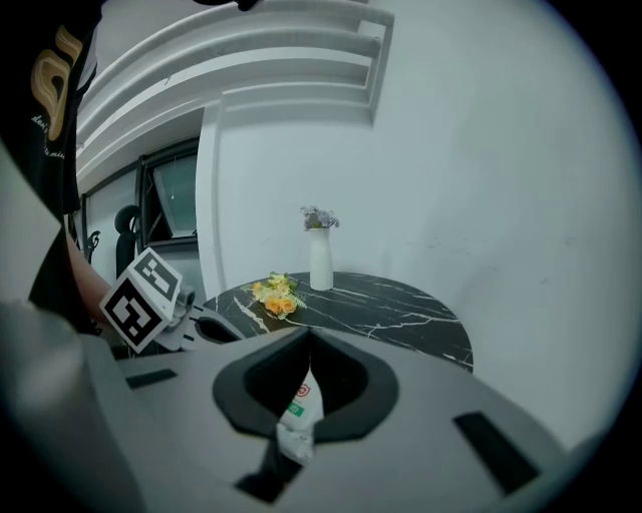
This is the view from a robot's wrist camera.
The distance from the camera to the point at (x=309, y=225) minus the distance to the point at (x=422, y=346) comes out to 314 millimeters.
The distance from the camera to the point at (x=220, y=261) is 784 millimeters.
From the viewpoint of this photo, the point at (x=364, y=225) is 825 millimeters away.
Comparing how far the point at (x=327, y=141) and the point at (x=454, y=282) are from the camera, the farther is the point at (x=327, y=141).
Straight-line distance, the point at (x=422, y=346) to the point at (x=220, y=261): 948 millimeters.
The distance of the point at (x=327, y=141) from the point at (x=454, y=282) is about 894 millimeters.
